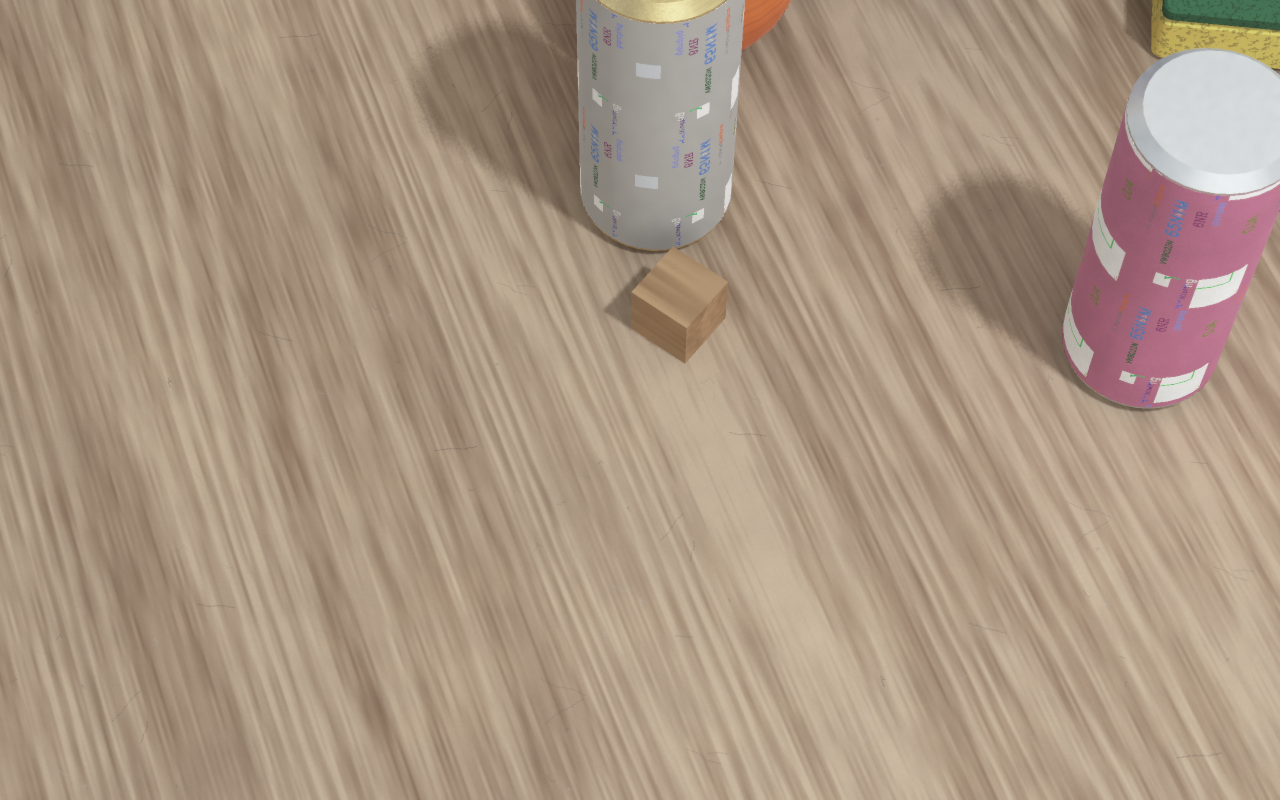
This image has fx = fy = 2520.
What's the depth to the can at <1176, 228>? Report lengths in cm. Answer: 75.0 cm
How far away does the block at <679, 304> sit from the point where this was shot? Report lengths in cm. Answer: 83.7 cm
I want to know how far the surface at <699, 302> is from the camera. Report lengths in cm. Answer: 83.7 cm
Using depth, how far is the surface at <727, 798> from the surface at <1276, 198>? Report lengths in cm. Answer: 24.5 cm
